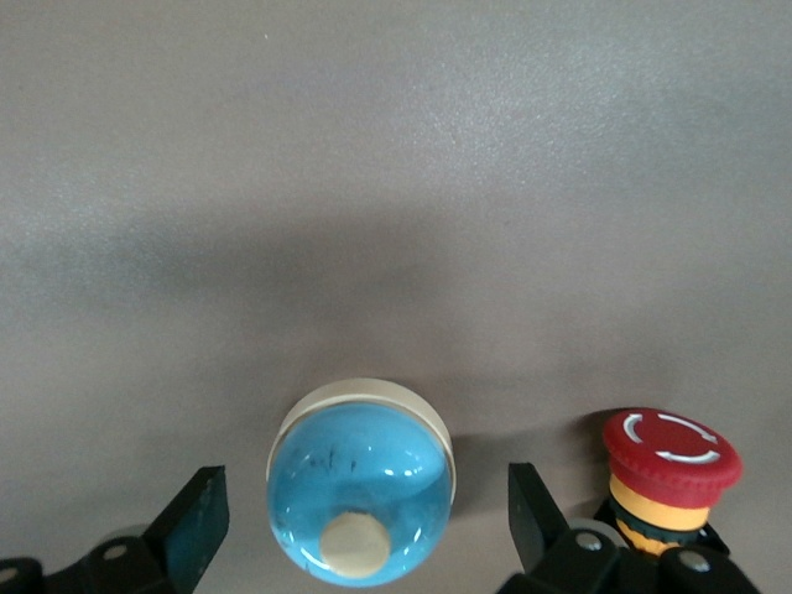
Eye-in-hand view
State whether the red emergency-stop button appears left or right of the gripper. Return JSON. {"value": "right"}
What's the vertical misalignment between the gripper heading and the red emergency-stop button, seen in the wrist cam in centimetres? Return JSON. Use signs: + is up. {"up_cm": 1.5}
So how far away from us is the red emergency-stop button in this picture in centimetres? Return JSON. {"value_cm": 14.1}
